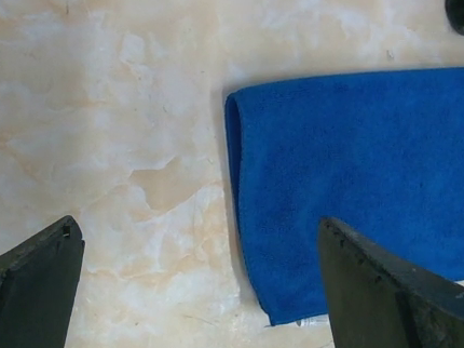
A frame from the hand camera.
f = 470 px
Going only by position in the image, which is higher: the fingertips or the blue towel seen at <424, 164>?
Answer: the blue towel seen at <424, 164>
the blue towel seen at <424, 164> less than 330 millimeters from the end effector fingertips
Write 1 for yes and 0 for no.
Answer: 1
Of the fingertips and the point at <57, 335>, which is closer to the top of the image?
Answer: the fingertips
